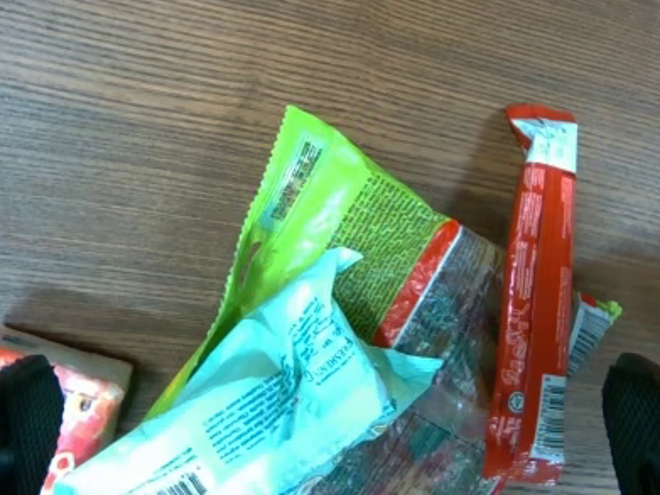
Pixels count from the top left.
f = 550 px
### What's the depth of the green packet at (331, 201) in this frame?
Options: 11 cm | 21 cm
21 cm

